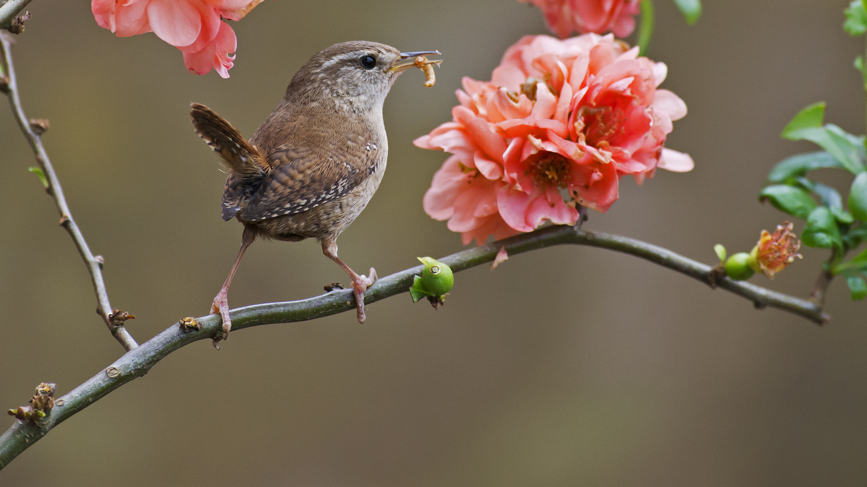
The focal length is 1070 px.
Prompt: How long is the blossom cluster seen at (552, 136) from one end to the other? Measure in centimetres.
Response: 7.2

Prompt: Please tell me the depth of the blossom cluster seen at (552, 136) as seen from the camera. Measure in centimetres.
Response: 27.3

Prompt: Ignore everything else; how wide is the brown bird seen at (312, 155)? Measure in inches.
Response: 2.0

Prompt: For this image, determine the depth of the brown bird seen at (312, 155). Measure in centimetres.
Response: 27.2

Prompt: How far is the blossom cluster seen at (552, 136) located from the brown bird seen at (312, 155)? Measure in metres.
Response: 0.061

